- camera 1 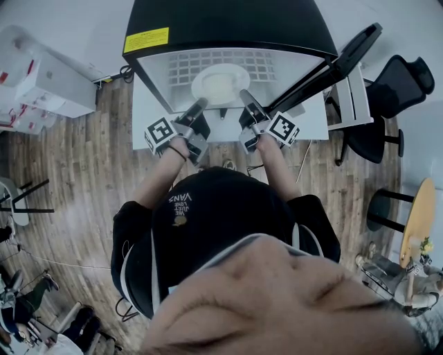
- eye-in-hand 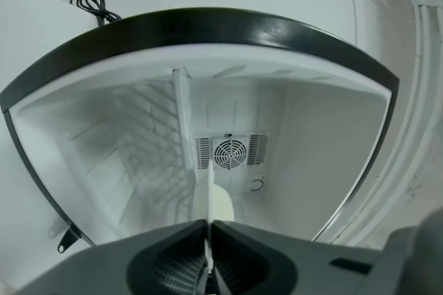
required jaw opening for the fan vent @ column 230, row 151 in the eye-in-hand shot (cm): 7.8
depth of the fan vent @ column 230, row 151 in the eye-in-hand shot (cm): 32.1
